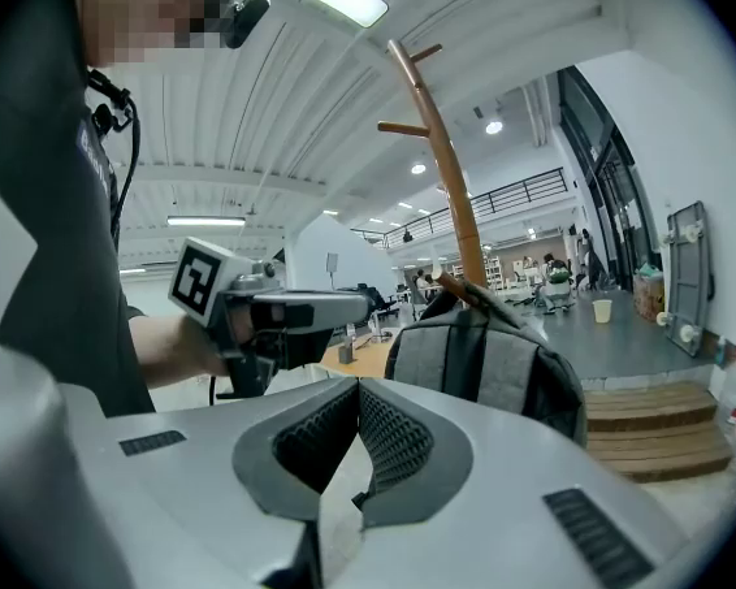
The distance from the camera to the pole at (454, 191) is 0.267m.
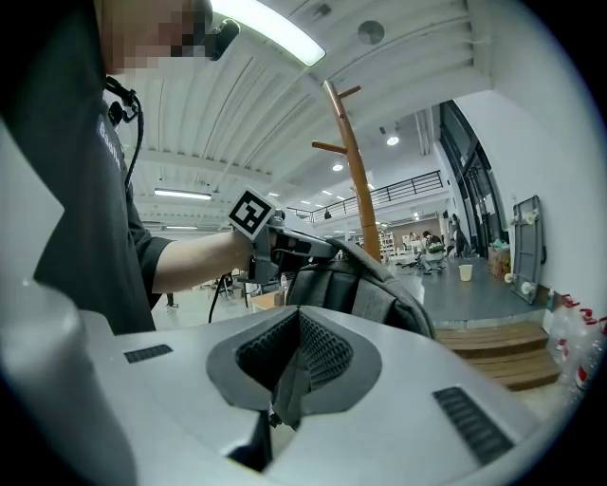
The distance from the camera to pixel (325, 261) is 0.205m.
